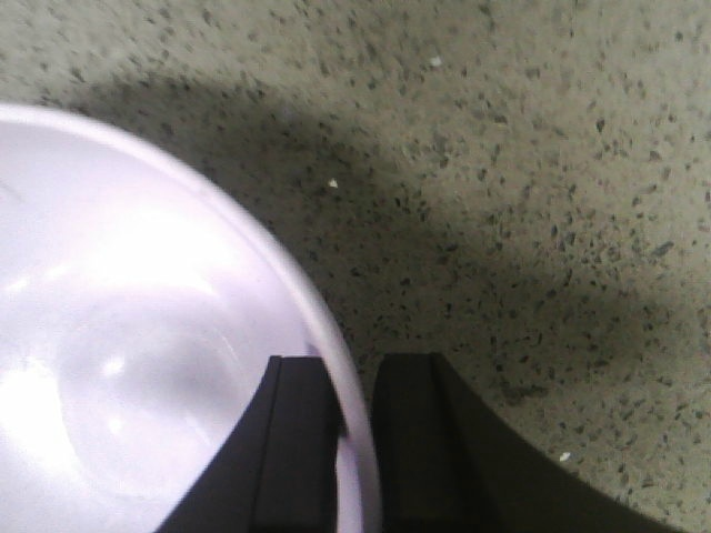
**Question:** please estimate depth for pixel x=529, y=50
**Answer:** 144 mm

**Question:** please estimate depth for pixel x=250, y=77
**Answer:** 145 mm

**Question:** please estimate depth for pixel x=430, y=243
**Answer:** 150 mm

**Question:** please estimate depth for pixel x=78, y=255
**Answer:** 142 mm

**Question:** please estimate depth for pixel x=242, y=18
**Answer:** 143 mm

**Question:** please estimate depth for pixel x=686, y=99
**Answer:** 147 mm

